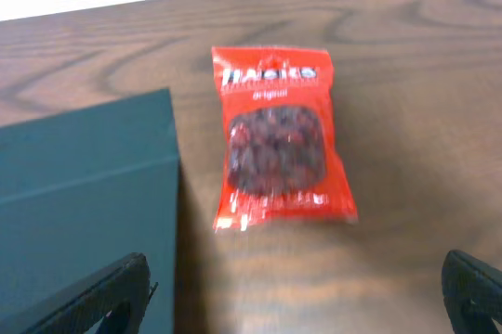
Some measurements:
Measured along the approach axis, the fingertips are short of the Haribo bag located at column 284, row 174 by 0.147 m.
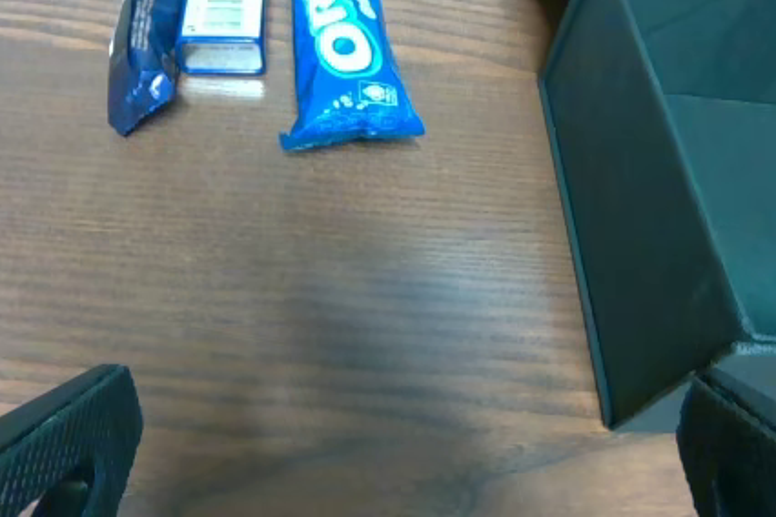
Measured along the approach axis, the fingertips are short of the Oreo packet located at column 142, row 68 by 0.171 m.
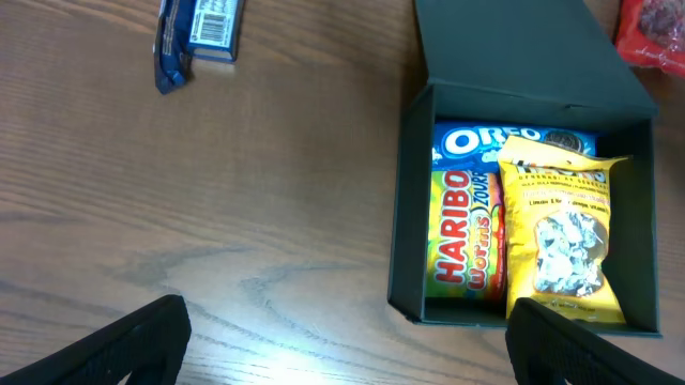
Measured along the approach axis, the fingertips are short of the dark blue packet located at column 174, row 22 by 0.266 m.
